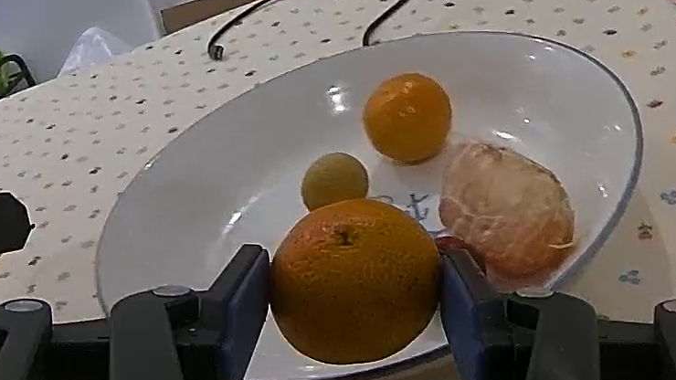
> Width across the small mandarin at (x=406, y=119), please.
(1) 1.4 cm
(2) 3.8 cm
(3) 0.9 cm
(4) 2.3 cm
2
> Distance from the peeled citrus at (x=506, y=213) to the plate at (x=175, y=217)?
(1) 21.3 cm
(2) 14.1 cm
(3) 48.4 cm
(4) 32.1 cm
2
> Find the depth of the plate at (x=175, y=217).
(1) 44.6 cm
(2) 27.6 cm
2
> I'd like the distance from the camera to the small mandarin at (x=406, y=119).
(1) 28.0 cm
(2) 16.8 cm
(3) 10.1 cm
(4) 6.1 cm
1
